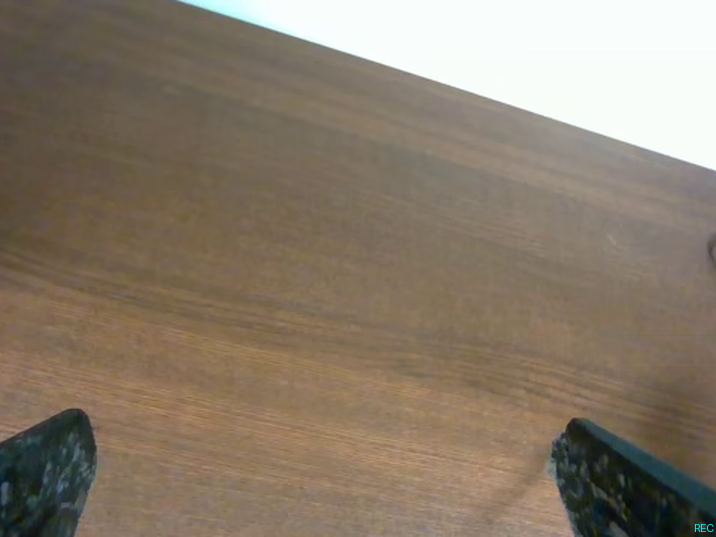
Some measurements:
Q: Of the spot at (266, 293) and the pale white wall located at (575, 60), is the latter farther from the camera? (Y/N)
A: Y.
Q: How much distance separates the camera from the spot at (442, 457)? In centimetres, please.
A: 38.3 cm.
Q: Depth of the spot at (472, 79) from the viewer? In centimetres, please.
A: 65.0 cm.
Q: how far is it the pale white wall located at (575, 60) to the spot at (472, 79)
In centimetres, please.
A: 12.5 cm.
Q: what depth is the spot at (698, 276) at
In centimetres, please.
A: 59.3 cm.
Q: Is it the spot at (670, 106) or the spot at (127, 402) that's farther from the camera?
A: The spot at (670, 106).
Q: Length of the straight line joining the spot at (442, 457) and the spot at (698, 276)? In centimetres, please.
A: 42.4 cm.
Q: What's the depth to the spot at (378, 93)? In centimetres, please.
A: 60.4 cm.
